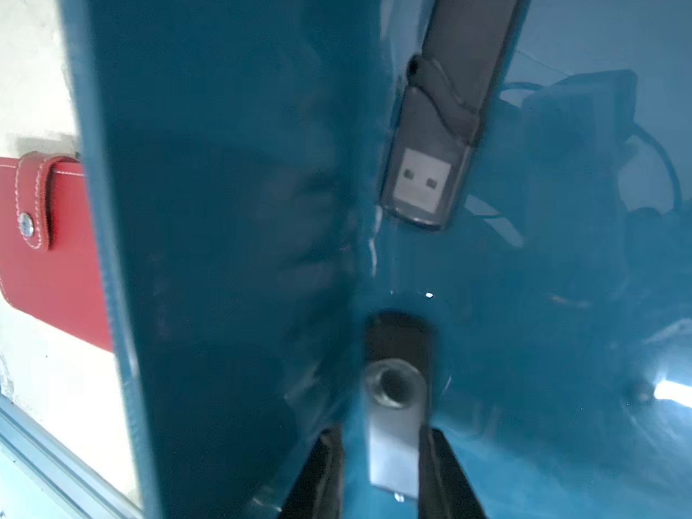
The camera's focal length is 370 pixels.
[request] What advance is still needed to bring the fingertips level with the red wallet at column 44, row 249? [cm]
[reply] Around 7.0 centimetres.
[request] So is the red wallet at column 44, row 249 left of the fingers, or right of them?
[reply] Left.
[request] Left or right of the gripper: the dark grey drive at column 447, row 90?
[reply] Right.
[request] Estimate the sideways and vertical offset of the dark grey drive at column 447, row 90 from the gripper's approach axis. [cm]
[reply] Right by 1.3 centimetres and up by 7.9 centimetres.
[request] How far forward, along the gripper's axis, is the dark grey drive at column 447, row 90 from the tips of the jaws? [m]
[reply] Around 0.019 metres.
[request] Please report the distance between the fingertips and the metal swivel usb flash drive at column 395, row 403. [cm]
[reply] Around 1.1 centimetres.
